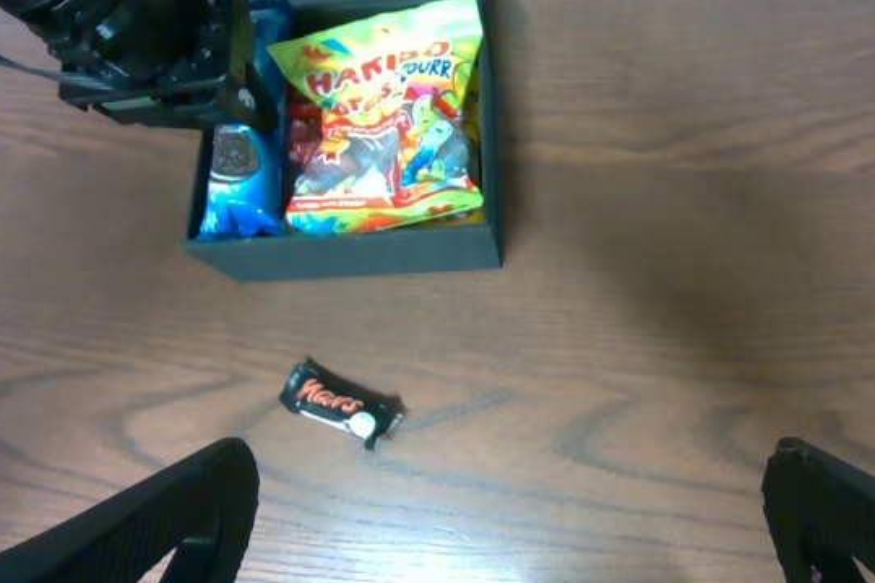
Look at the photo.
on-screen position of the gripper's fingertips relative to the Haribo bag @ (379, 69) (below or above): below
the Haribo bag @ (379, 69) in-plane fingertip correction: 3 in left, 2 in up
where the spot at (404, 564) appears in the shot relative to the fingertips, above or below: below
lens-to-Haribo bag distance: 14 in
